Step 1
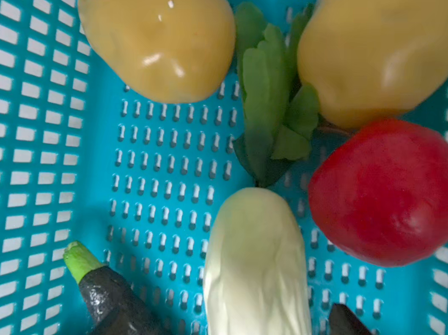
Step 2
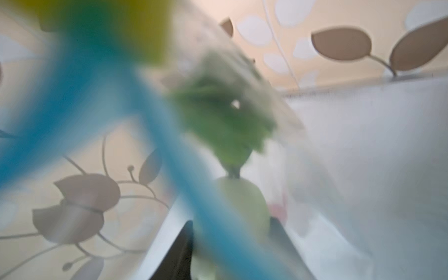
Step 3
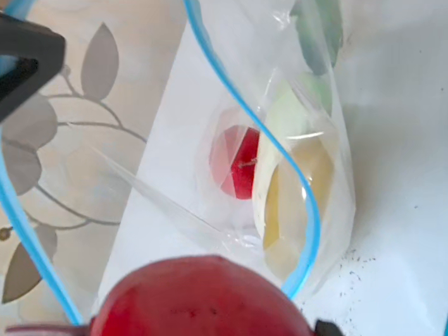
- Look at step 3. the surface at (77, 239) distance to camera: 667 mm
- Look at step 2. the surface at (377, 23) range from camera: 271 mm
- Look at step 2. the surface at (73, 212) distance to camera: 427 mm
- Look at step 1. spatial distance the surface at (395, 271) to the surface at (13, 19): 228 mm
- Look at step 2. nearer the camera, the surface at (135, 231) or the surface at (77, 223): The surface at (77, 223)
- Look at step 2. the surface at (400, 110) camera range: 272 mm
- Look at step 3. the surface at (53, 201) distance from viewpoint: 635 mm
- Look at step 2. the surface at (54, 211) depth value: 404 mm
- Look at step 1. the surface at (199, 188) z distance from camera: 175 mm
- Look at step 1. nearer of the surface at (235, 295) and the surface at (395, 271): The surface at (235, 295)
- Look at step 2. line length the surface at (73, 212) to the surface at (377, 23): 738 mm
